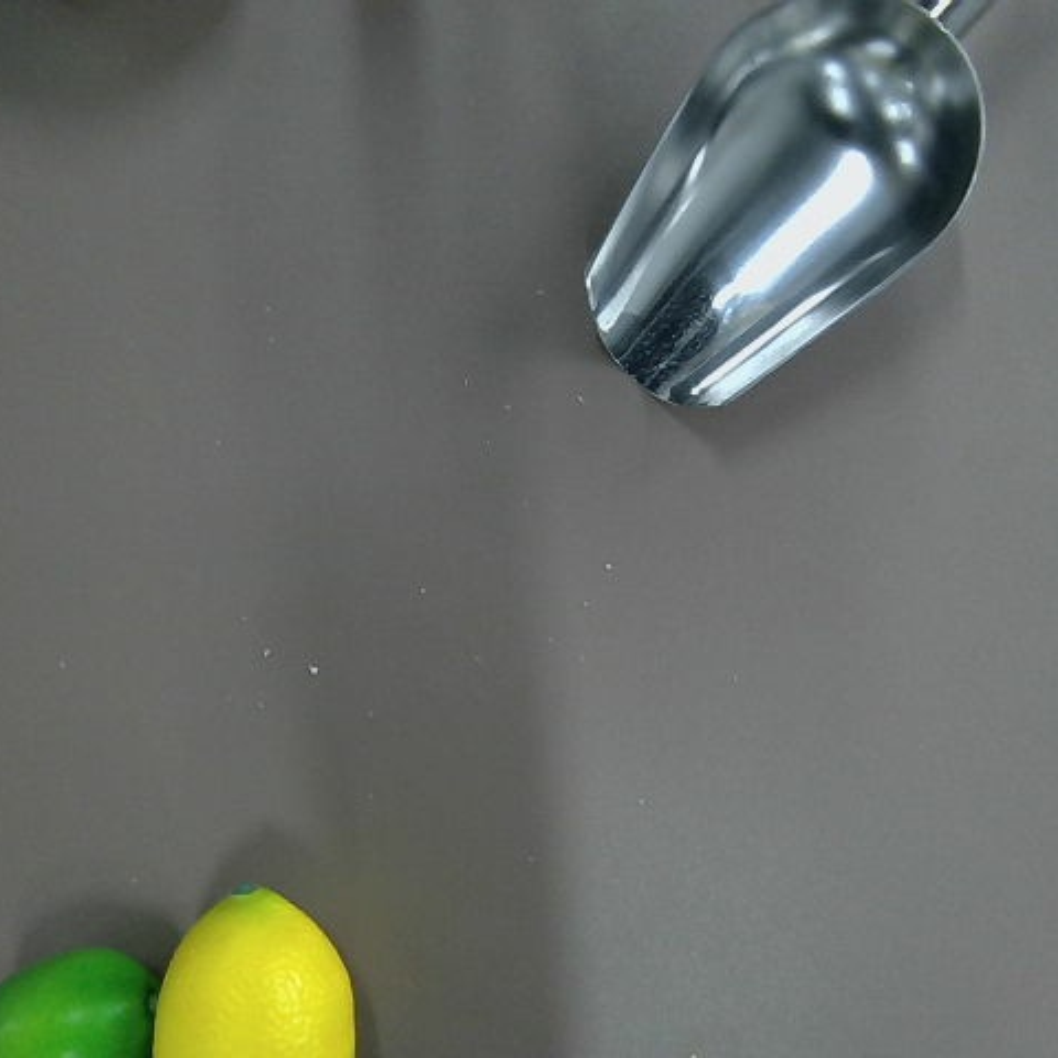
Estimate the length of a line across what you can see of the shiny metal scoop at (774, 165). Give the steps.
Physical span ≈ 9.4 cm
Endpoints: (684, 102), (911, 262)
Span in the image = √((911 - 684)² + (262 - 102)²) = 278 px
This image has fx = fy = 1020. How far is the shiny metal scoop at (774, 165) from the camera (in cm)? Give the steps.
Distance = focal length × physical span / span in the image = 1020 × 9.4 / 278 = 34.5 cm
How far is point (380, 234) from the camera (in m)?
0.389
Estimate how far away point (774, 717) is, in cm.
37.0
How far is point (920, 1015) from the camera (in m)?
0.363
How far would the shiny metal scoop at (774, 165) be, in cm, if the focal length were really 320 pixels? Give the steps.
Distance = focal length × physical span / span in the image = 320 × 9.4 / 278 = 10.8 cm
